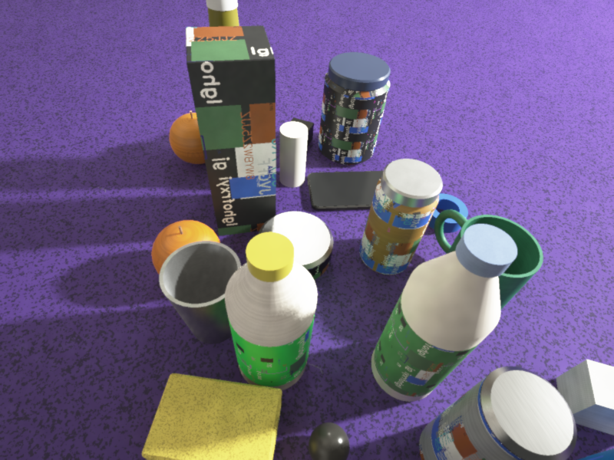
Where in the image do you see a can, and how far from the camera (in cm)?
[503,422], 20.6 cm

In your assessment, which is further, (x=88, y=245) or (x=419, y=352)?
(x=88, y=245)

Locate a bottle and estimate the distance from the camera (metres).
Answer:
(443, 313), 0.235 metres

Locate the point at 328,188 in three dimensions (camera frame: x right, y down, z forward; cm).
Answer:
(3.0, -5.7, 50.6)

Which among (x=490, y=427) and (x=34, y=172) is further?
(x=34, y=172)

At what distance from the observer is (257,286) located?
0.782 ft

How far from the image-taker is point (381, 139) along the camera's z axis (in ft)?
1.968

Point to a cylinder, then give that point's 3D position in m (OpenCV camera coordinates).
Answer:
[292, 153], at (-0.018, -0.097, 0.470)

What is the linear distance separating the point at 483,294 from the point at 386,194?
148 mm

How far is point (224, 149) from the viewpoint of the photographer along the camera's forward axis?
14.09 inches

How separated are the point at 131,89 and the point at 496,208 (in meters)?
0.627

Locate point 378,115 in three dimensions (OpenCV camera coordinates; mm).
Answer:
(96, -154, 499)

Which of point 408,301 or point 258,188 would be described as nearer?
point 408,301

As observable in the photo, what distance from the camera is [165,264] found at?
311 mm

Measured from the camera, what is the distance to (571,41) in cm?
91.3

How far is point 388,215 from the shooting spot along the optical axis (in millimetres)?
357

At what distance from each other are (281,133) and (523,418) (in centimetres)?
37.0

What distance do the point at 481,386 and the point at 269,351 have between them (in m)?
0.140

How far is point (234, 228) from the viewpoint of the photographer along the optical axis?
44.5 centimetres

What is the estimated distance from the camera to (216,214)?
42.1 cm

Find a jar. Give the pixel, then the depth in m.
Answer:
(399, 215), 0.349 m
